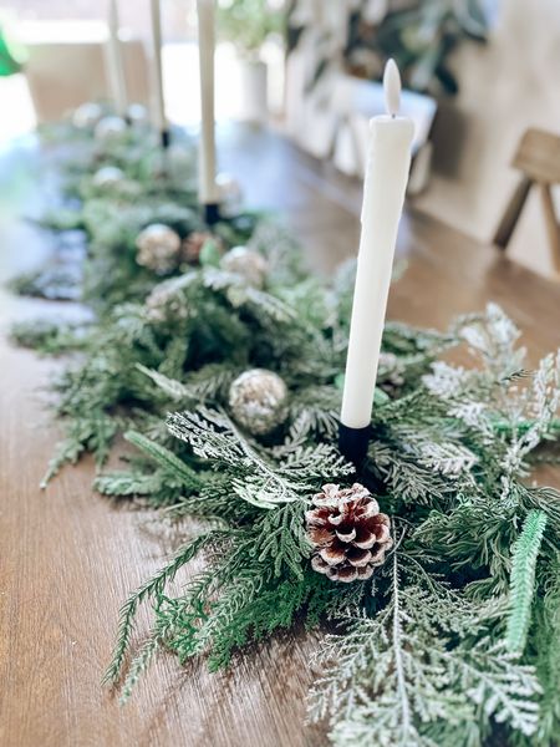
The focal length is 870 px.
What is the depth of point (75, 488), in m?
0.644
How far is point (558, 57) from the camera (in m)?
1.441
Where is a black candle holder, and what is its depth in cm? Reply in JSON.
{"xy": [354, 443], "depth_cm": 58.0}
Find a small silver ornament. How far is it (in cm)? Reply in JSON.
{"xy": [259, 401], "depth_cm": 64.0}
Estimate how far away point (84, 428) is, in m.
0.688
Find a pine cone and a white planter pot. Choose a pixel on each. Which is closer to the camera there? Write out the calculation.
Pine cone: pixel (347, 533), depth ≈ 52.9 cm
White planter pot: pixel (253, 90), depth ≈ 223.3 cm
Comparison: 52.9 < 223.3
Answer: pine cone
